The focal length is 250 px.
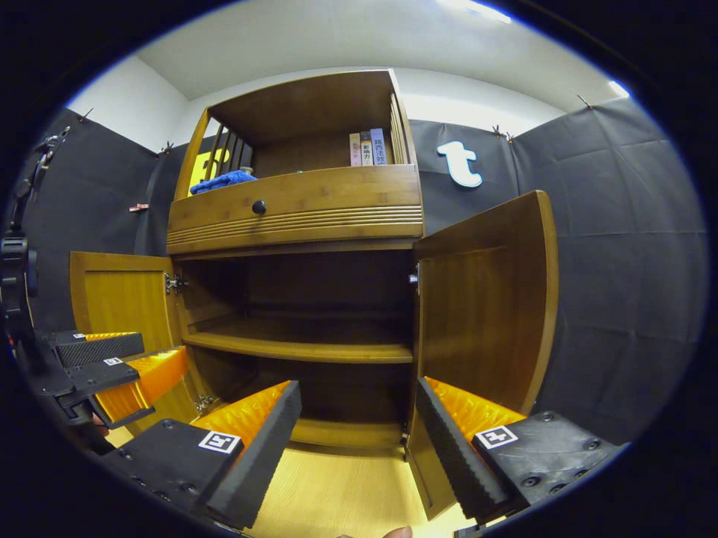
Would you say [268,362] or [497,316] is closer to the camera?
[497,316]

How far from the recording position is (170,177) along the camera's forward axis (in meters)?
0.810

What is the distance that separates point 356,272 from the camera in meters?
0.788

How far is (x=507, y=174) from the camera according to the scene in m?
0.921

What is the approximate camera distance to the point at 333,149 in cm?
76.6

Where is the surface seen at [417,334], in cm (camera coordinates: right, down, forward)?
(9.6, 12.1, 36.8)

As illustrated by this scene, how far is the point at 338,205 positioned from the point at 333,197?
20 mm

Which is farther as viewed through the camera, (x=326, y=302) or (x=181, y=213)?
(x=326, y=302)

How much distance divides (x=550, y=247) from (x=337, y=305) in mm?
724

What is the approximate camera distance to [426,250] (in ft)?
1.046

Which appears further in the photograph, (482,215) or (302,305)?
(302,305)

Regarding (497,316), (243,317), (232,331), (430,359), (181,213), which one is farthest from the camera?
(243,317)

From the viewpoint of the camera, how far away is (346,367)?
0.788 metres

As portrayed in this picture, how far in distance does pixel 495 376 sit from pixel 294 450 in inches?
25.59

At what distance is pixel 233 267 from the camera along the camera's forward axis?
28.24 inches

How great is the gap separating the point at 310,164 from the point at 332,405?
931 mm

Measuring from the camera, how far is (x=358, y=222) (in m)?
0.384

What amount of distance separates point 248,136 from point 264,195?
550mm

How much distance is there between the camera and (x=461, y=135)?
0.929 m

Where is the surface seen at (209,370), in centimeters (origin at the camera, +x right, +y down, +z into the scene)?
(-42.8, 32.9, 52.7)

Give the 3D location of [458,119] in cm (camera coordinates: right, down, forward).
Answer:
(52.7, -89.0, 94.7)

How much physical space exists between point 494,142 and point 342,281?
1.112 metres

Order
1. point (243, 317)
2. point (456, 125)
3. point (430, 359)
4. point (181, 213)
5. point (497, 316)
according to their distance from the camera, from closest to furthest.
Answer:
point (497, 316) < point (430, 359) < point (181, 213) < point (243, 317) < point (456, 125)
